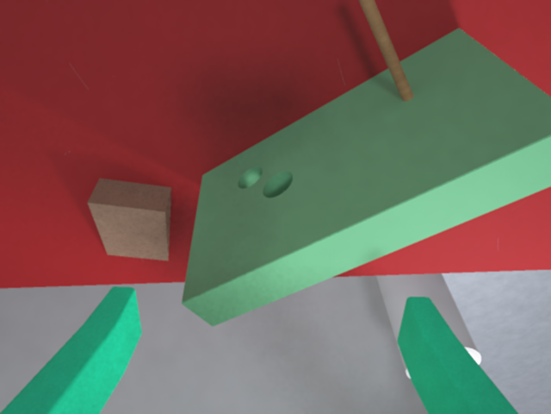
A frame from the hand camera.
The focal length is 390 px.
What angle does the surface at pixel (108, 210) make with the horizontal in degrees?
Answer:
19°.
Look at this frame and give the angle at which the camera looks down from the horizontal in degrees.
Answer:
49°.
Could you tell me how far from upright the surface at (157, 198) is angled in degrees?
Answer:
0°.
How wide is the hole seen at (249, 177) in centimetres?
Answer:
2 centimeters.
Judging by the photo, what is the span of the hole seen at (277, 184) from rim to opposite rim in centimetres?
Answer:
2 centimeters.
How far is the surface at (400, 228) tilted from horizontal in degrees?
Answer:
0°.
